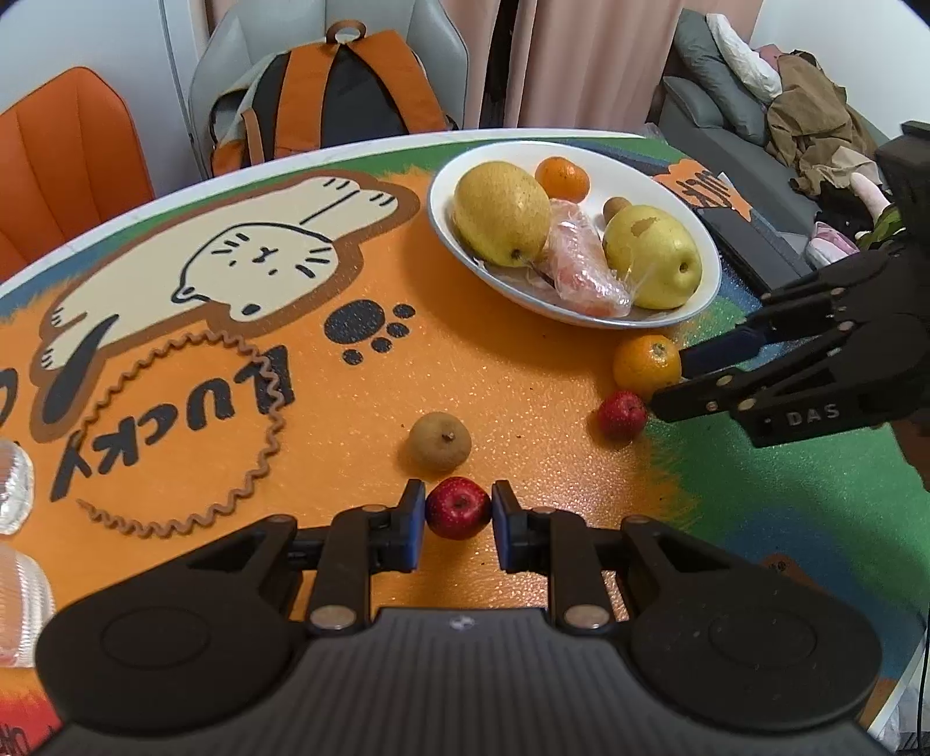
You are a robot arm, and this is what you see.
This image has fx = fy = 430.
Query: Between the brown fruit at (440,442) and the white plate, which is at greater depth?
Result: The white plate.
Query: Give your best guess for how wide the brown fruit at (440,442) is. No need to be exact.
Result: 3 centimeters.
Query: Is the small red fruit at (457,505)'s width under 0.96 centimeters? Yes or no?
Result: No.
